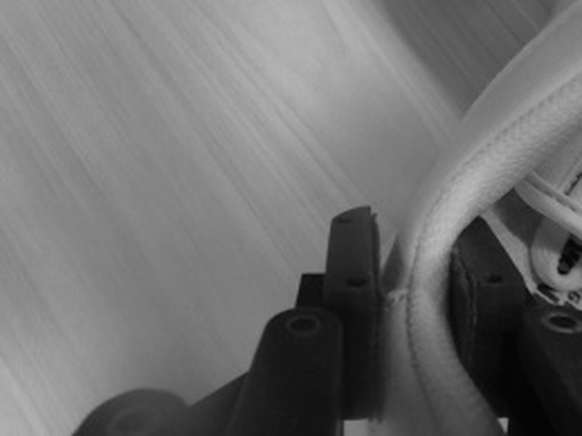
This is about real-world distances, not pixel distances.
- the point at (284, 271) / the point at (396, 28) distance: 11 cm.
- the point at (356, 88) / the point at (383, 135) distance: 2 cm.
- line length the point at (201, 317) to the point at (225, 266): 2 cm.
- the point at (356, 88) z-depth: 20 cm.
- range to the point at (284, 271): 19 cm.
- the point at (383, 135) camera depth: 19 cm.
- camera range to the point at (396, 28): 20 cm.
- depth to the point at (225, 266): 19 cm.
